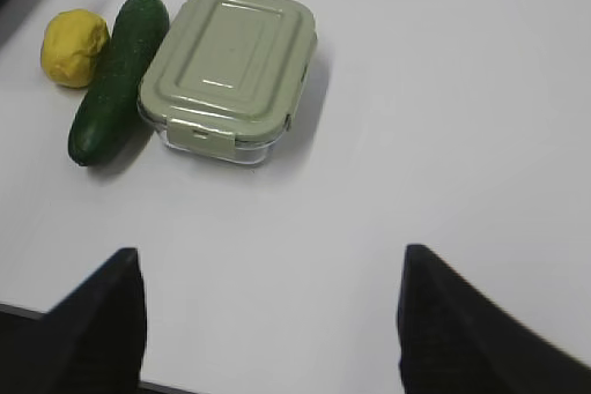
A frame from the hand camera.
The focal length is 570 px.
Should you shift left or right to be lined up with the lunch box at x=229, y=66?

Left

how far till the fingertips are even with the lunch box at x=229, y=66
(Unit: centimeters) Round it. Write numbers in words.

Twenty-eight centimetres

